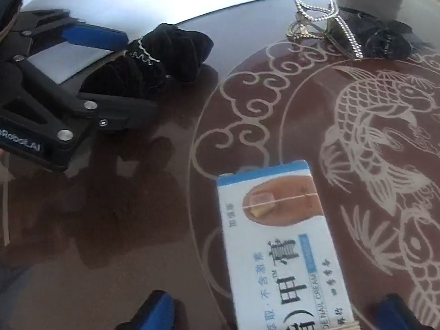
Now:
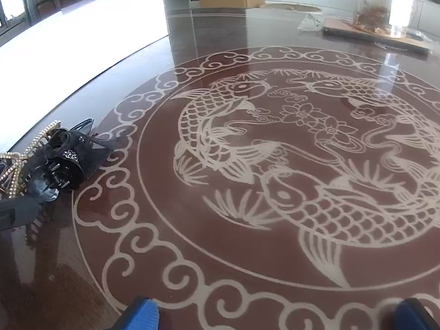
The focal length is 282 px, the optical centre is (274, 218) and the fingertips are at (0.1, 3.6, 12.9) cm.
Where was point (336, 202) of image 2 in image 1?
out of view
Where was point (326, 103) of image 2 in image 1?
out of view
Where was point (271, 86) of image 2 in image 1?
[437, 106]
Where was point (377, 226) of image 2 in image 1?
out of view
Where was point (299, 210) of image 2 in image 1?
[422, 266]
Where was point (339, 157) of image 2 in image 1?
out of view
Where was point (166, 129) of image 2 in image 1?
[322, 102]
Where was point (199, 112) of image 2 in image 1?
[361, 100]
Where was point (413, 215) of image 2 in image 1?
out of view
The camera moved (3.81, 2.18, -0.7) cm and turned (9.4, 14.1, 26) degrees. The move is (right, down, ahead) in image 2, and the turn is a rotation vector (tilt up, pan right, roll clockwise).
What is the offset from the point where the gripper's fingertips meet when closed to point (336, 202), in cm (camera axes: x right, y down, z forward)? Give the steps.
In image 1: out of view, so can't triangulate
Depth by eye ~ 15.0 cm
Right of the camera = (x - centre x) * depth / focal length = (336 - 274) * 15.0 / 282 = 3.3 cm
Down from the camera = (y - centre y) * depth / focal length = (202 - 218) * 15.0 / 282 = -0.9 cm
From the fingertips = (right, down, depth) - fingertips = (3.3, -0.9, 15.0) - (0.1, 3.6, 12.9) = (3.2, -4.5, 2.1) cm
Between the fingers? no
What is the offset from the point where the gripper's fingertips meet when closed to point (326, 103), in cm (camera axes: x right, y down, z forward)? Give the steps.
In image 1: out of view, so can't triangulate
Depth by eye ~ 20.9 cm
Right of the camera ~ 4.2 cm
Down from the camera ~ -9.2 cm
From the fingertips = (right, down, depth) - fingertips = (4.2, -9.2, 20.9) - (0.1, 3.6, 12.9) = (4.1, -12.8, 8.0) cm
Between the fingers? no
